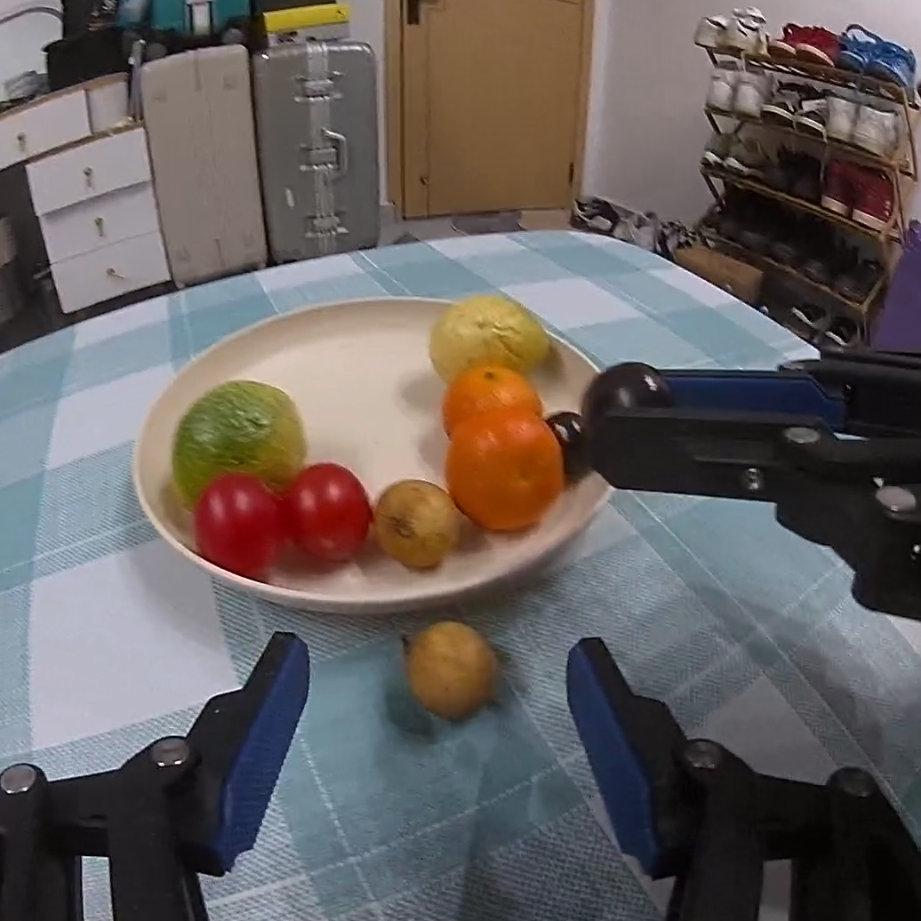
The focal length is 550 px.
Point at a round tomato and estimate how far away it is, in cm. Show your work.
Position in the image: (324, 505)
Opposite edges: (295, 480), (361, 546)
Apparent size = √((361 - 295)² + (546 - 480)²) = 93 px
Physical size ≈ 3.1 cm
Depth = focal length · physical size / apparent size = 550 · 3.1 / 93 = 18.3 cm
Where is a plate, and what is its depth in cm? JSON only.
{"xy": [363, 385], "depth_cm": 27.4}
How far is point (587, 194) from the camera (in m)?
2.279
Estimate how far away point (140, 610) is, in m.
0.179
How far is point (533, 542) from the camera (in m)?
0.194
